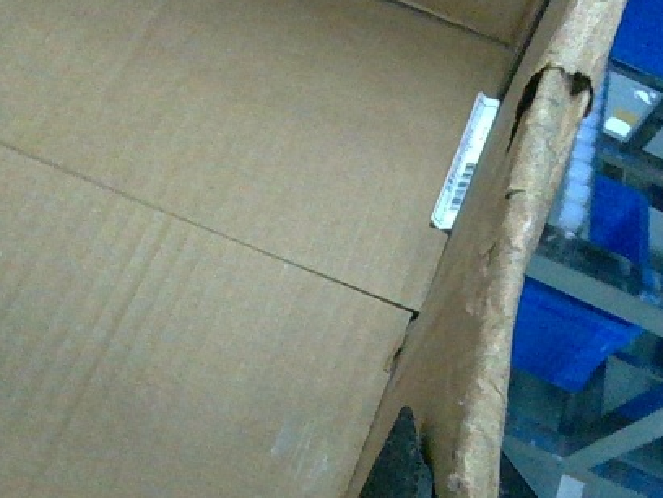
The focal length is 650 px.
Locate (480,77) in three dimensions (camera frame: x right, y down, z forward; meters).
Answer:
(0.071, -0.081, 0.307)

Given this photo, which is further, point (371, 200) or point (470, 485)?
point (371, 200)

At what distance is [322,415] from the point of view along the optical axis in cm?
24.7

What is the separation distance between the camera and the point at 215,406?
0.247m

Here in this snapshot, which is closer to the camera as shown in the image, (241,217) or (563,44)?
(563,44)

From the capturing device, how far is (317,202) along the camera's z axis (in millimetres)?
280

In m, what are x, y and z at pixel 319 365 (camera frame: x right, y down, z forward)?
(-0.005, 0.046, 0.254)

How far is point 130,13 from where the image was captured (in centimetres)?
31.2

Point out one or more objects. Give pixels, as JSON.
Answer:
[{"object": "white barcode label", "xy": [463, 161]}]

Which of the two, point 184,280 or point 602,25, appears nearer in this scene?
point 602,25

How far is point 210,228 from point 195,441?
8.5 cm

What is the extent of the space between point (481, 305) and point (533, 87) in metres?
0.037

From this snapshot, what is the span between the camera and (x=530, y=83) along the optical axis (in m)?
0.099

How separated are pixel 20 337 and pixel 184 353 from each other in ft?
0.203

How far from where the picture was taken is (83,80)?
11.68 inches

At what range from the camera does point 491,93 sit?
0.304 m

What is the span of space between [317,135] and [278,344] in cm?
9.6

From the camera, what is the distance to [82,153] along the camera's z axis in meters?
0.282
